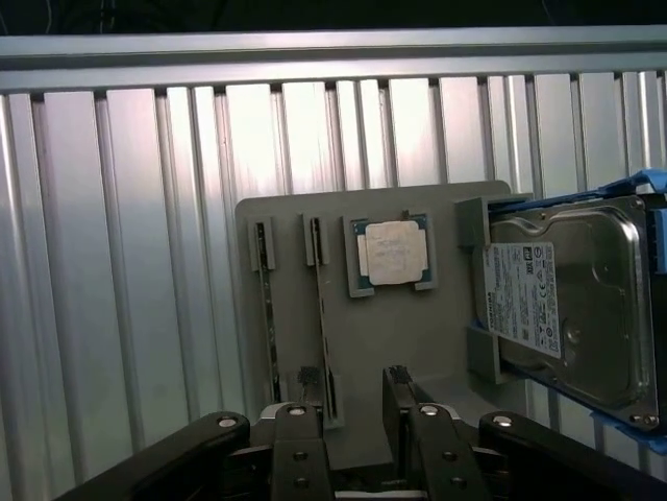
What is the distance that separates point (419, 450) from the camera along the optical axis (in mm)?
88

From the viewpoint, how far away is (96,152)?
0.279 meters

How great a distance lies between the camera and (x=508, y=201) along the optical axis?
0.886ft

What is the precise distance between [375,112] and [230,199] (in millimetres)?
125

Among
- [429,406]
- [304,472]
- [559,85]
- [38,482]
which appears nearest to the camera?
[304,472]

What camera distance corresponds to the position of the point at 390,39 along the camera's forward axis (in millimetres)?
305

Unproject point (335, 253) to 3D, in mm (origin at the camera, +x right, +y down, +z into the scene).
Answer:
(2, -2, 292)

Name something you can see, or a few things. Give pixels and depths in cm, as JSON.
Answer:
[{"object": "hard drive", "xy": [602, 312], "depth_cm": 18.4}, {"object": "white label", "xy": [522, 296], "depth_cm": 24.2}]

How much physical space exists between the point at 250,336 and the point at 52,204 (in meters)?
0.162

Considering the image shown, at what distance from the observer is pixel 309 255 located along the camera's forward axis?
0.270 metres

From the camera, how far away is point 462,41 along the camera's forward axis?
1.028ft

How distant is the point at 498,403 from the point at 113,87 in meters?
0.364

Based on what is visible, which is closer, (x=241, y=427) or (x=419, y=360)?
(x=241, y=427)

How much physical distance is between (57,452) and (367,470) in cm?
21.0

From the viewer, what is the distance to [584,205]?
19.3 centimetres

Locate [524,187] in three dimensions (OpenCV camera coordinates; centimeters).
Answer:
(15.2, -5.4, 32.2)

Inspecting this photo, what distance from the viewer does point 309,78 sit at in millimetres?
300

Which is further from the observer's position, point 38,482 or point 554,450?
point 38,482
